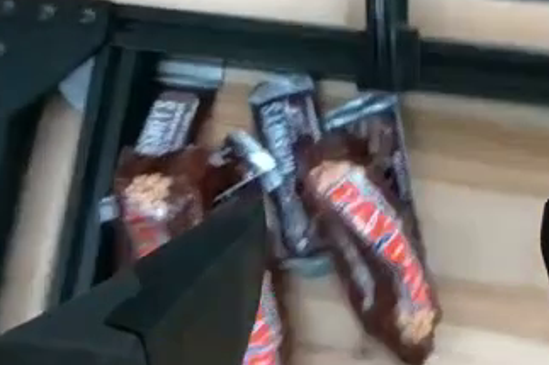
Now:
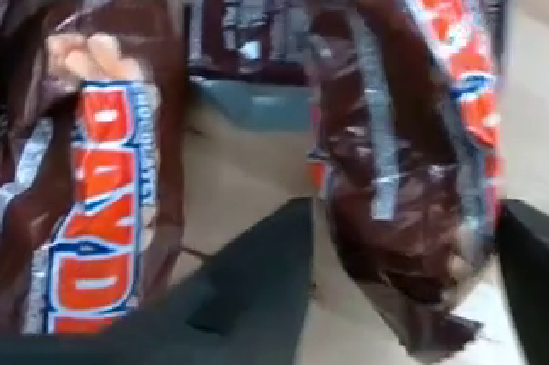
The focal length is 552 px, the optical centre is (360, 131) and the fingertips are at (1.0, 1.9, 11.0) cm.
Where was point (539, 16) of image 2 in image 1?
[440, 179]
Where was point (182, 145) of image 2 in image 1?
[283, 295]
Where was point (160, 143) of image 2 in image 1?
[275, 296]
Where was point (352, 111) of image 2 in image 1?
[345, 262]
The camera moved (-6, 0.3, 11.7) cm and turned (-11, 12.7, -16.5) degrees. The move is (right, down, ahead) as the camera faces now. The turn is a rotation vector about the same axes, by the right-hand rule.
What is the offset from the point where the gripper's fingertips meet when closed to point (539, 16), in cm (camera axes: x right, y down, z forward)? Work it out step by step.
Same point in image 1: (440, 179)
Lens distortion: small
Corrected for the turn = (440, 179) rotated by (11, -12.7, 16.5) degrees = (317, 77)
Shift in x = 317 − 539 = -222 px
Pixels from centre = 317 − 360 = -43 px
Depth = (focal length × move right − pixels from centre × move ahead) ÷ shift = (552 × (-6) − (-43) × 11.7) ÷ (-222) = (-3312 − (-503.1)) ÷ (-222) = -2808.9 ÷ (-222) = 12.7 cm
Right of the camera = (x − centre x) × depth ÷ focal length = (539 − 360) × 12.7 ÷ 552 = 4.1 cm
Down from the camera = (y − centre y) × depth ÷ focal length = (16 − 131) × 12.7 ÷ 552 = -2.6 cm
Offset = (right, down, depth) − fingertips = (4.1, -2.6, 12.7) − (1.0, 1.9, 11.0) = (3.1, -4.5, 1.7) cm
Between the fingers? no
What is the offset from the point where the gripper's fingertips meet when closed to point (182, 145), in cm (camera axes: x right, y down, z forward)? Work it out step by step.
Same point in image 1: (283, 295)
Lens distortion: small
Corrected for the turn = (283, 295) rotated by (11, -12.7, 16.5) degrees = (128, 145)
Shift in x = 128 − 182 = -54 px
Pixels from centre = 128 − 360 = -232 px
Depth = (focal length × move right − pixels from centre × move ahead) ÷ shift = (552 × (-6) − (-232) × 11.7) ÷ (-54) = (-3312 − (-2714.4)) ÷ (-54) = -597.6 ÷ (-54) = 11.1 cm
Right of the camera = (x − centre x) × depth ÷ focal length = (182 − 360) × 11.1 ÷ 552 = -3.6 cm
Down from the camera = (y − centre y) × depth ÷ focal length = (145 − 131) × 11.1 ÷ 552 = 0.3 cm
Offset = (right, down, depth) − fingertips = (-3.6, 0.3, 11.1) − (1.0, 1.9, 11.0) = (-4.6, -1.6, 0.1) cm
Between the fingers? maybe
